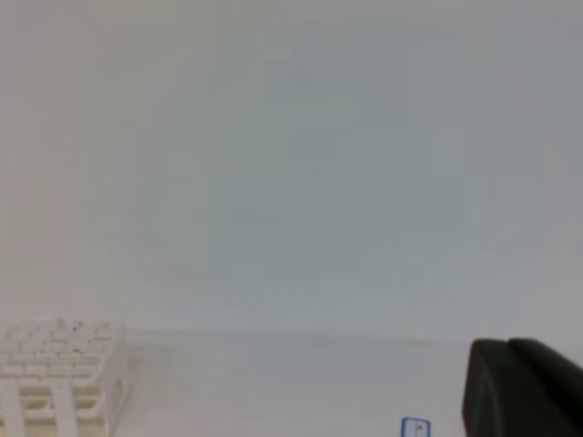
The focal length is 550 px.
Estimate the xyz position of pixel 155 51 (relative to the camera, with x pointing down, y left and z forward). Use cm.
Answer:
(-19.1, 13.2, 58.1)

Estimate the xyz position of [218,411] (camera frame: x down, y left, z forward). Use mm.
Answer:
(176, 63, 552)

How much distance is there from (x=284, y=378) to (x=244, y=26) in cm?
36.9

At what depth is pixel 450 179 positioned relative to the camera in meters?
0.612

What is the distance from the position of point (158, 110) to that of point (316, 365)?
32.9 centimetres

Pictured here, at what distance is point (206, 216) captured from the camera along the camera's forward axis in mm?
640

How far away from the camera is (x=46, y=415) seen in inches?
19.15

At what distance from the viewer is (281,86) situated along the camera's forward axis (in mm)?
587

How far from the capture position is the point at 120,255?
66.0cm

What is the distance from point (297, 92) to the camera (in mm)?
588

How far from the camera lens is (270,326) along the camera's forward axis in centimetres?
67.9

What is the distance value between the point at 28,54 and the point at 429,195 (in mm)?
455

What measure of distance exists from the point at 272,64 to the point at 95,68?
18.8cm

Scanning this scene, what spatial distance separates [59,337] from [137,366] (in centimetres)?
9.6

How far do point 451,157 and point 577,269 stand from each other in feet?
0.654

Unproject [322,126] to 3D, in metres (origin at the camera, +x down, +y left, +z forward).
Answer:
(-0.117, -0.043, 0.598)

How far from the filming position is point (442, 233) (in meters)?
0.633

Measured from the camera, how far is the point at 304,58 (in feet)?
1.892
